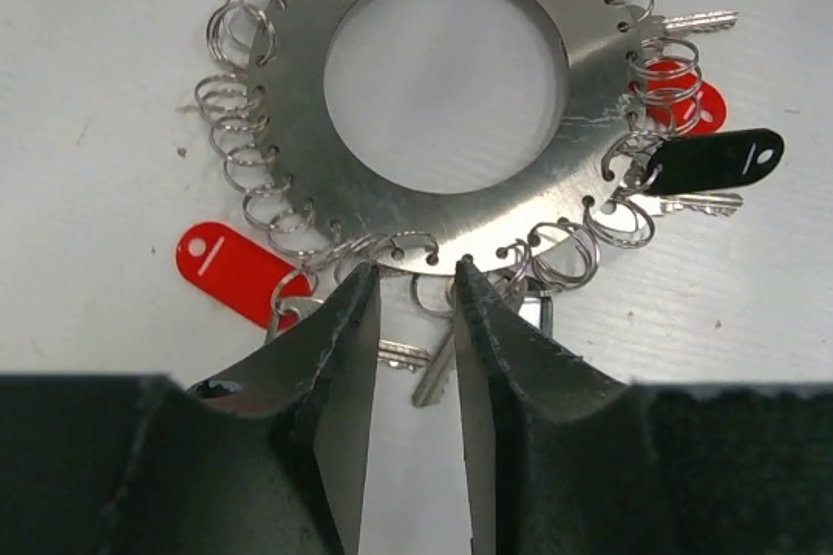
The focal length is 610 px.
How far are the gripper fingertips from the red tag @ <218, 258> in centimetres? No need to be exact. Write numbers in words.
Eight centimetres.

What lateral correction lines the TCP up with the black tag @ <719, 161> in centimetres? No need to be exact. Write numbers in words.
Ten centimetres right.

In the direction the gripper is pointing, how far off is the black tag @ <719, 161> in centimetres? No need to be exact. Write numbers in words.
Six centimetres.

